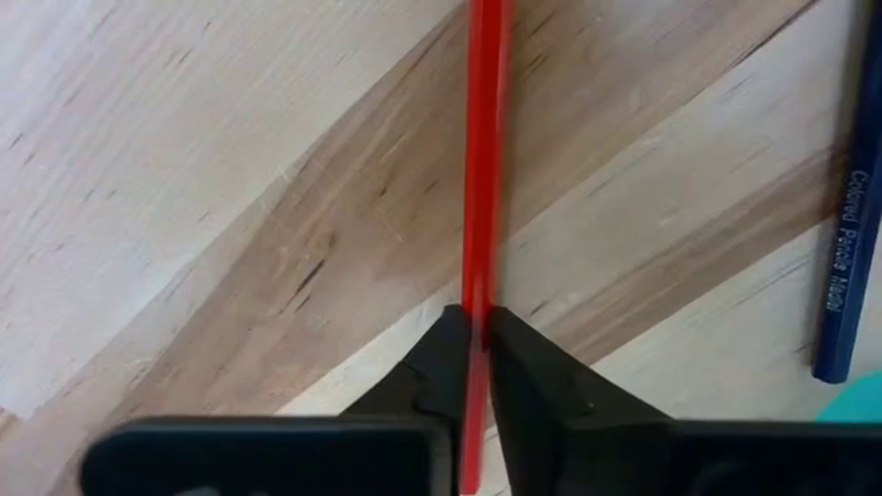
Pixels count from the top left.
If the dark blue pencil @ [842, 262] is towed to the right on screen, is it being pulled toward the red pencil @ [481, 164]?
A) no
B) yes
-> A
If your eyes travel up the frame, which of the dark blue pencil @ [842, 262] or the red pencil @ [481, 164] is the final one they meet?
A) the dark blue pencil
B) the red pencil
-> B
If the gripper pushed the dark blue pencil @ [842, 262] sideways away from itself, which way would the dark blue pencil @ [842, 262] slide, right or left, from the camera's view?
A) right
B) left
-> A
